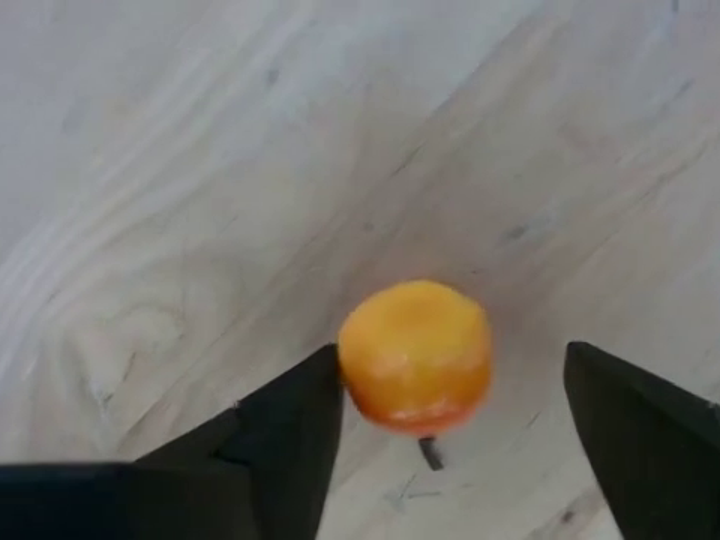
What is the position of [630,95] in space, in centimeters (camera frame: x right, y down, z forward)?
(5.8, -3.7, 9.8)

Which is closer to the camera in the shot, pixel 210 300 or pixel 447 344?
pixel 447 344

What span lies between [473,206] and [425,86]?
0.027 metres

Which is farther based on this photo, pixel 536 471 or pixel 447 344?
pixel 536 471

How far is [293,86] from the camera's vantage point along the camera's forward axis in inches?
4.07

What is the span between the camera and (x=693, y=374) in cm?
11.1

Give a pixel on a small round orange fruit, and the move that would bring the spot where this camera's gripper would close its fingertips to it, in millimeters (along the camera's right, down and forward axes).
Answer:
(417, 357), offset (-10, -3, -16)

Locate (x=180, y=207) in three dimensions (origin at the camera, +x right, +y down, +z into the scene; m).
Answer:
(-0.039, -0.014, 0.111)

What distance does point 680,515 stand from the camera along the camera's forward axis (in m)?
0.063

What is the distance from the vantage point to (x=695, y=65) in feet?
0.315

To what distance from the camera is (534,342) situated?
11.2 centimetres

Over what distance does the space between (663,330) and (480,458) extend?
0.179ft

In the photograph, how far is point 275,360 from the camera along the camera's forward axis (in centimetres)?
11.8

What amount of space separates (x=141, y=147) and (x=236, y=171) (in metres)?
0.021

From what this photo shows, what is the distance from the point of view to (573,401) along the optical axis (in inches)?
3.83

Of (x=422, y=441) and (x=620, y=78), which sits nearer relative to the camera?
(x=620, y=78)

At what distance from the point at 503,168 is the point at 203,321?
77 mm

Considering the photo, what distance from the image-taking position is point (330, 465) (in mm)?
94
